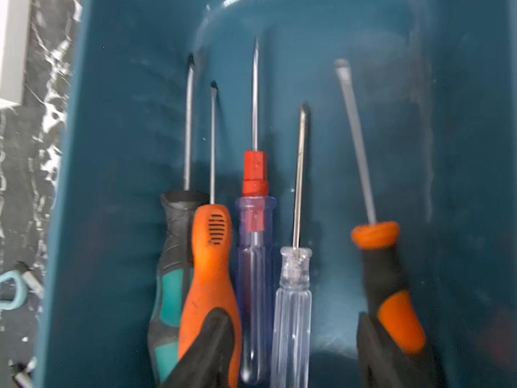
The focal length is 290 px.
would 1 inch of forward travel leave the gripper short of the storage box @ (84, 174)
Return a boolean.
True
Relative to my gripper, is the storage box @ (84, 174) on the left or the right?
Left
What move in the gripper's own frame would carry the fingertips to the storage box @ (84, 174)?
Left by 0.094 m, up by 0.029 m, forward by 0.049 m
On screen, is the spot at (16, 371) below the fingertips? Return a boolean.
True
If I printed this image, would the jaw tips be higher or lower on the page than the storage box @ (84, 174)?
Lower
